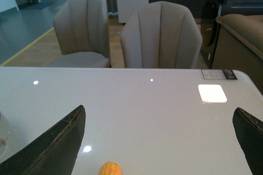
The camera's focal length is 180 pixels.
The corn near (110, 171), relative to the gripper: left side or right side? left
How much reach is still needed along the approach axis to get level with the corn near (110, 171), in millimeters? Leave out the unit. 143
